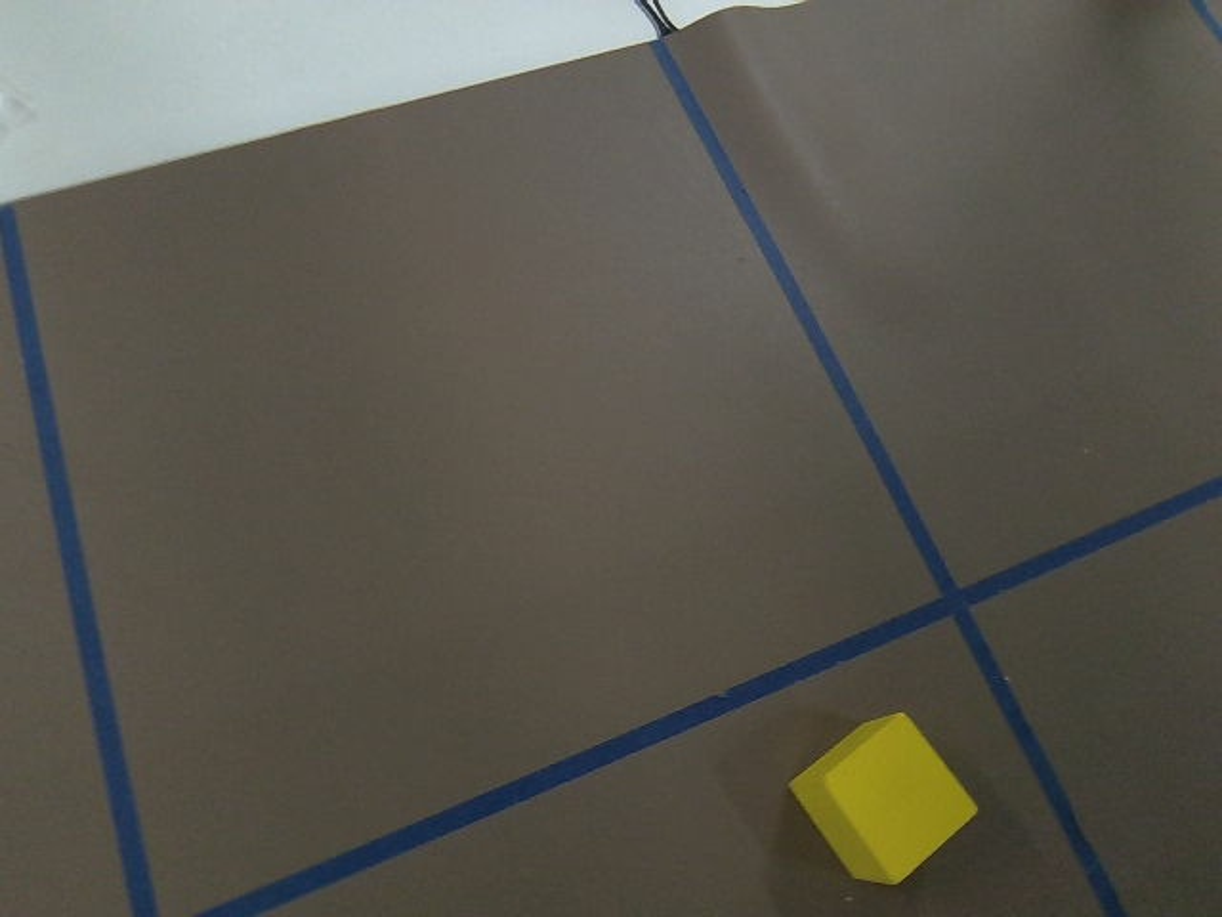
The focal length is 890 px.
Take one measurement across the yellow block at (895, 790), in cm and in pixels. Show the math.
True size ≈ 6.5 cm
Edges: (829, 843), (939, 757)
Apparent size = √((939 - 829)² + (843 - 757)²) = 140 px
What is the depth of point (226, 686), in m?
0.415
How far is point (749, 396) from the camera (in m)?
0.493
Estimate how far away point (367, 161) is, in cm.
52.3
